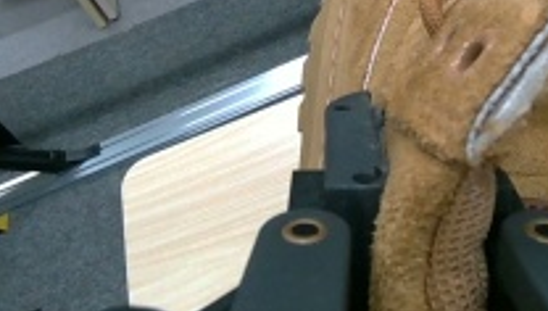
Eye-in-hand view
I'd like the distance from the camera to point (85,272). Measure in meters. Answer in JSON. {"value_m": 1.308}
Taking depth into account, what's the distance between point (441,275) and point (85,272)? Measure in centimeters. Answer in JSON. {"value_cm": 132.4}
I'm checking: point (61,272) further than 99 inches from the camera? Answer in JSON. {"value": false}
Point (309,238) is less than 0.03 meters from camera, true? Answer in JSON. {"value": false}
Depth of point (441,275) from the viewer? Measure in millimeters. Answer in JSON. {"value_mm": 72}
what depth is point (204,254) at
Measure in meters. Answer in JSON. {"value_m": 0.440}
